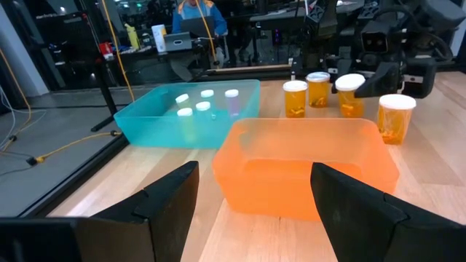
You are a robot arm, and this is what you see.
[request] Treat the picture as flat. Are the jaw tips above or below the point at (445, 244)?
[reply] Above
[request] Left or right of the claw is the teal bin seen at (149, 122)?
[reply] Left
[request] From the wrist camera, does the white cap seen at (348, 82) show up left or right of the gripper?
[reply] Right
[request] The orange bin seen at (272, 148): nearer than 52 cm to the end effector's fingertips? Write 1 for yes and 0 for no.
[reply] 1
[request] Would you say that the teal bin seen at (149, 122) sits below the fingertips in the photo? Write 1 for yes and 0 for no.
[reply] 0
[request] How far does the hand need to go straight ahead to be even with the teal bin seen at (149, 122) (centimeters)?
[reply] Roughly 31 cm
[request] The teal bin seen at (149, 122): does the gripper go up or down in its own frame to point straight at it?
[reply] Down
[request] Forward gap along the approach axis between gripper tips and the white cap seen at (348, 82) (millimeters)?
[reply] Roughly 322 mm
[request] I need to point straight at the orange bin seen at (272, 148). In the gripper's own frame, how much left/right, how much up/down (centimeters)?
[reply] Right: 5 cm, then down: 9 cm
